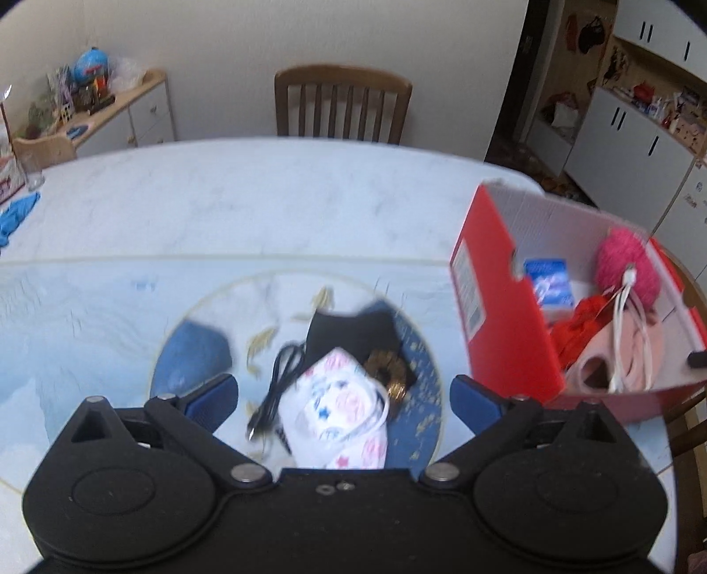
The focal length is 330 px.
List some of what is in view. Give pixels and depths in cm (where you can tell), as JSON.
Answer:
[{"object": "blue cloth", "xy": [18, 214]}, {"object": "blue box", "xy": [548, 283], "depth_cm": 30.2}, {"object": "black cable", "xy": [276, 389]}, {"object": "gold scrunchie", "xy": [387, 373], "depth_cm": 23.9}, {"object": "red cardboard box", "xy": [499, 309], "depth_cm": 23.0}, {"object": "black cloth", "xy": [354, 331], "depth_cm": 27.3}]

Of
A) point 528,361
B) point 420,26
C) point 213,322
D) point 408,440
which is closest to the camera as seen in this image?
point 528,361

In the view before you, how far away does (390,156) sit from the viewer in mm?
505

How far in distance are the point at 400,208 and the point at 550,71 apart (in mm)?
2939

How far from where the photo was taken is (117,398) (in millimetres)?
222

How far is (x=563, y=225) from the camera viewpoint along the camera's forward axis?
0.301 meters

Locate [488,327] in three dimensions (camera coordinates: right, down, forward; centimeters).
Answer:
(11.3, 2.1, 25.0)

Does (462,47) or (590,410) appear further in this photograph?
(462,47)

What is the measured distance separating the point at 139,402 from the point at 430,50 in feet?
4.083

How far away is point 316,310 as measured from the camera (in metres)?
0.300

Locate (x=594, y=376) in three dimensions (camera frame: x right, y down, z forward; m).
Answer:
(0.206, 0.063, 0.215)

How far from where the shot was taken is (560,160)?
6.774ft

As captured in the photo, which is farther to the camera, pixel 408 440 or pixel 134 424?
pixel 408 440

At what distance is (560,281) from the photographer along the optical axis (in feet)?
0.977

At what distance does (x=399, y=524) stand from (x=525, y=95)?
3296 millimetres

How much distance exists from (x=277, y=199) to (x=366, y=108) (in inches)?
31.32

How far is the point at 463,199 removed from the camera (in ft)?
1.470

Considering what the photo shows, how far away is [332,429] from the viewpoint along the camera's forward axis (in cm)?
20.6
